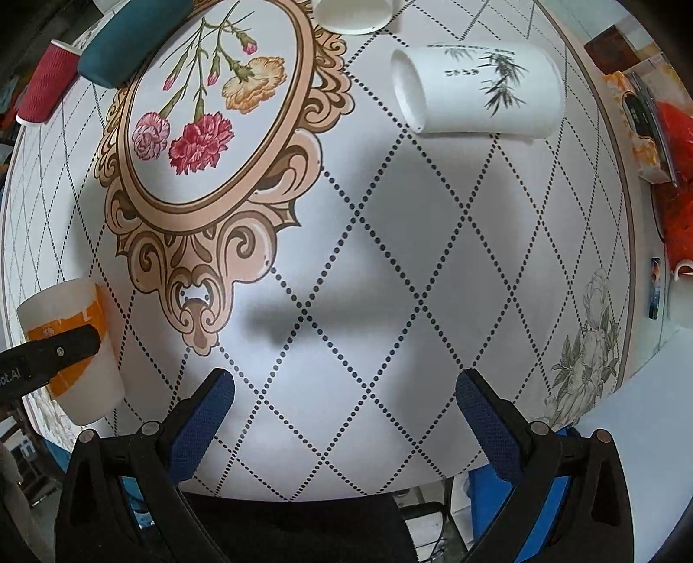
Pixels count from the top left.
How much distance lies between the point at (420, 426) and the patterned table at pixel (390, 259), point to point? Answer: 14 centimetres
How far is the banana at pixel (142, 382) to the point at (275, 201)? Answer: not in frame
